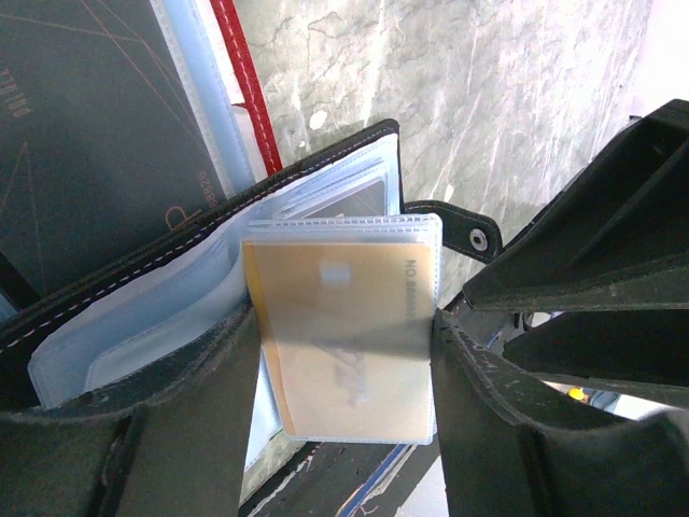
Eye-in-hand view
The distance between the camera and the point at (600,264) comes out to 12.6 cm.
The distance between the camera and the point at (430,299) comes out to 13.2 cm.
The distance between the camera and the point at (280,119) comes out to 14.8 cm.
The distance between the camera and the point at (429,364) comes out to 14.4 cm.
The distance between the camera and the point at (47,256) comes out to 10.0 cm.
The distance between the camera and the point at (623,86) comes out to 47.5 cm.
